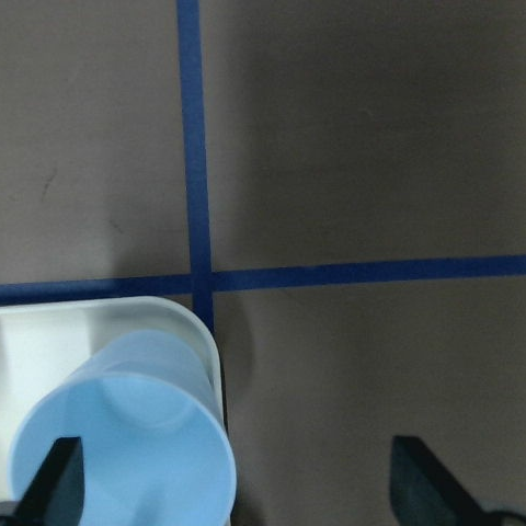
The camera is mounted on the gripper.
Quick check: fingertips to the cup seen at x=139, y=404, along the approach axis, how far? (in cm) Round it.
Roughly 9 centimeters.

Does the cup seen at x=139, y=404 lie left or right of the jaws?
Left.

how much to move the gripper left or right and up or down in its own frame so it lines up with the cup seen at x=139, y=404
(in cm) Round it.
Left 4 centimeters, down 2 centimeters.

